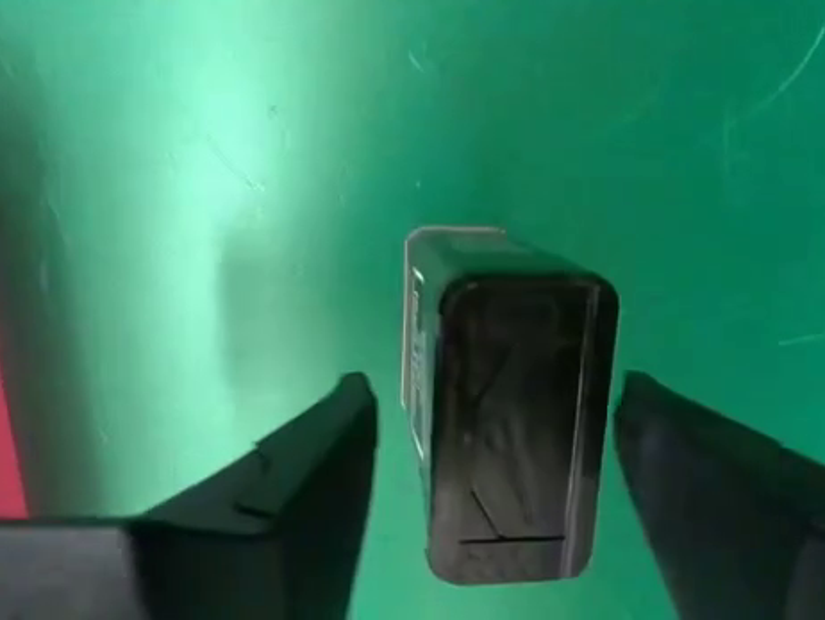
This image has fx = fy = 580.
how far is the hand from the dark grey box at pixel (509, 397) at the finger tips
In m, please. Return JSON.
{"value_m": 0.02}
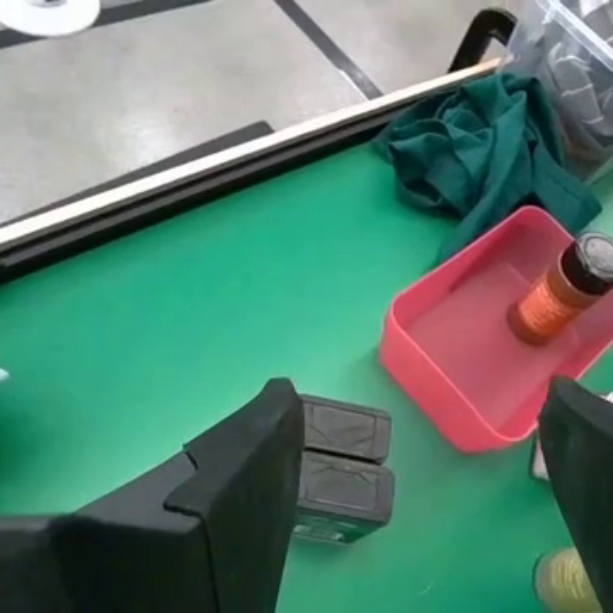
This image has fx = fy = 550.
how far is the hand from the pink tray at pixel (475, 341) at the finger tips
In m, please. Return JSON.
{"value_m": 0.36}
